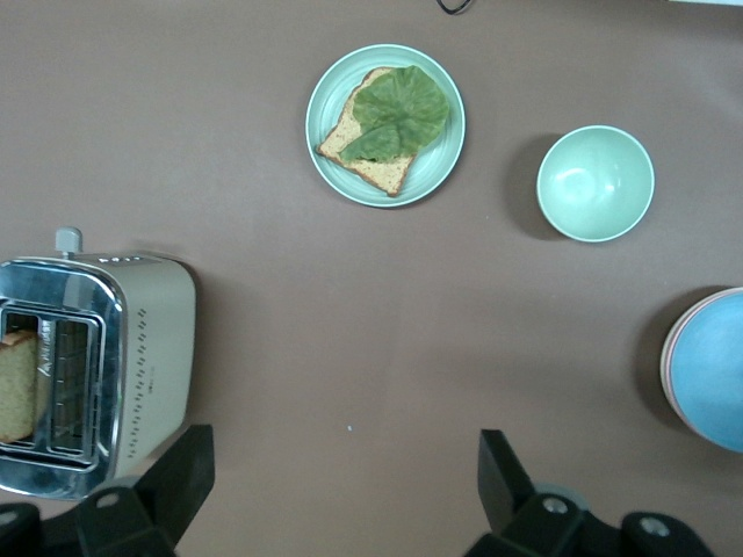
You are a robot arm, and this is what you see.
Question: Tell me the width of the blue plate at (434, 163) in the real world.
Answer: 19.6 centimetres

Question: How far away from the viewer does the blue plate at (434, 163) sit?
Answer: 57.0 centimetres

